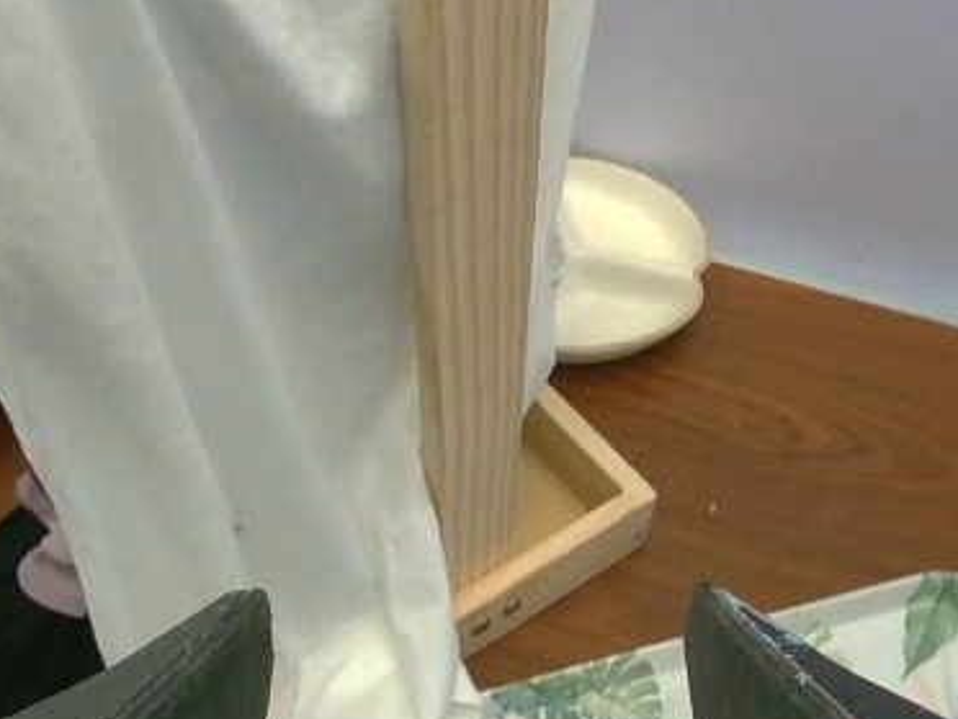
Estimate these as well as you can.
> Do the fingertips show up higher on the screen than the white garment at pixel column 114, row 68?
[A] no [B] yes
[A] no
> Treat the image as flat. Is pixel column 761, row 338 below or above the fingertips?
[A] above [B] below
[A] above
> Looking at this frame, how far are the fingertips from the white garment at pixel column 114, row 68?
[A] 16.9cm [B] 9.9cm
[A] 16.9cm
